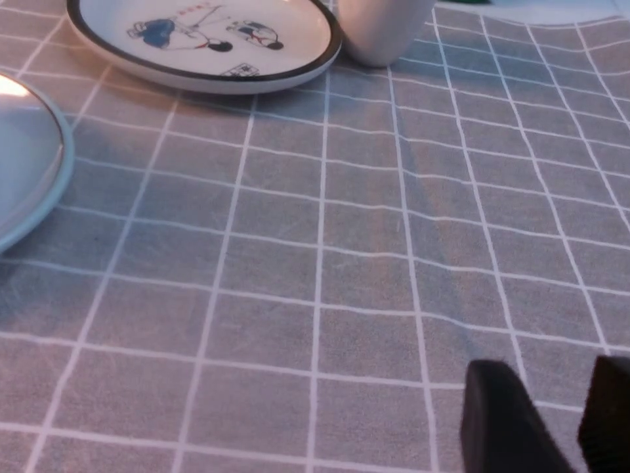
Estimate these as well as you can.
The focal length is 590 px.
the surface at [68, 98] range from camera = 36.6 cm
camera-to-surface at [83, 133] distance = 34.5 cm
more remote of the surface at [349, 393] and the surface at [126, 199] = the surface at [126, 199]
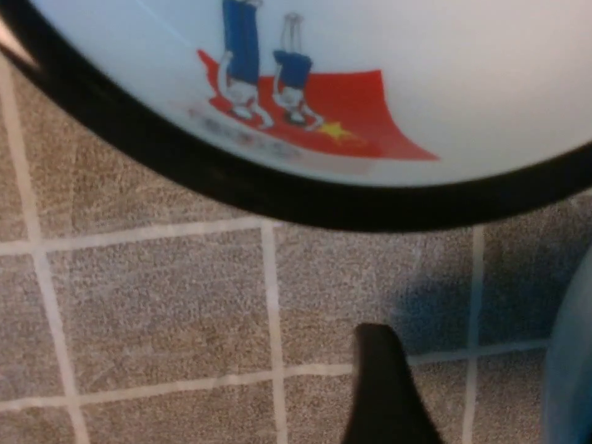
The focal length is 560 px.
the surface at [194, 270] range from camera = 11.8 cm
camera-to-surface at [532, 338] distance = 13.7 cm
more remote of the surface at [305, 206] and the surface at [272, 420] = the surface at [272, 420]
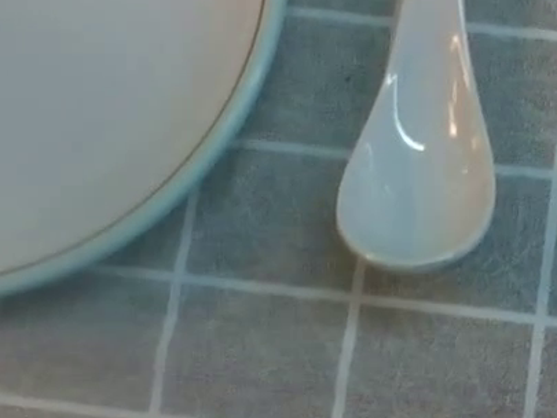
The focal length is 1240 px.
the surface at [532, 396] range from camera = 30.7 cm
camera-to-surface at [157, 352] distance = 32.8 cm
